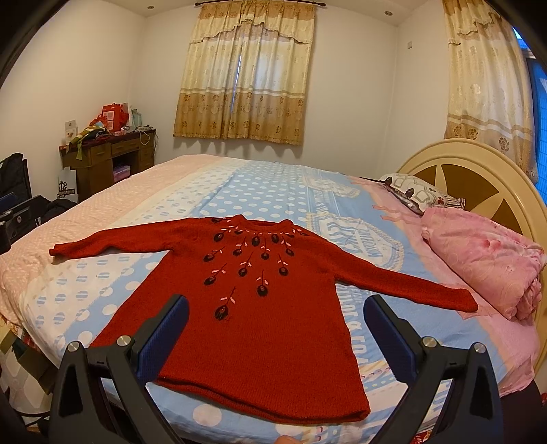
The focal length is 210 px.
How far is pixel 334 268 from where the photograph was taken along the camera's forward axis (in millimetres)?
457

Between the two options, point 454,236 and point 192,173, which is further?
point 192,173

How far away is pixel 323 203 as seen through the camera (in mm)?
857

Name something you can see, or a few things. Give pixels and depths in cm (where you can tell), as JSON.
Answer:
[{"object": "folded pink quilt", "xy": [485, 263]}, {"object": "patterned pillow", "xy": [414, 195], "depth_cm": 99.4}, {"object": "cream headboard", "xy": [479, 171]}]

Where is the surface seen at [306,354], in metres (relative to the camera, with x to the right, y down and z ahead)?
(0.042, 0.161, 0.248)

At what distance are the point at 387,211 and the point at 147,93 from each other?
2.997 m

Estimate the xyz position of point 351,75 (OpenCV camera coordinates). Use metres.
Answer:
(0.868, -1.793, 1.744)

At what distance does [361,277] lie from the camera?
1.444 ft

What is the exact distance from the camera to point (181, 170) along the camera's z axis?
42.16 inches

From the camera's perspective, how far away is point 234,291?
1.169 ft

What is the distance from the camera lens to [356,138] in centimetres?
210.0

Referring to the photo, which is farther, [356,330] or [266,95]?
[266,95]

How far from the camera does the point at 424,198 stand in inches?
36.08

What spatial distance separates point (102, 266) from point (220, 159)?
1257 millimetres

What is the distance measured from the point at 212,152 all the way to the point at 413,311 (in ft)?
8.245

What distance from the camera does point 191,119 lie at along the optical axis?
6.776ft

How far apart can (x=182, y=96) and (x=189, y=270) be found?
2.488 metres

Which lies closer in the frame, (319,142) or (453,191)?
(453,191)
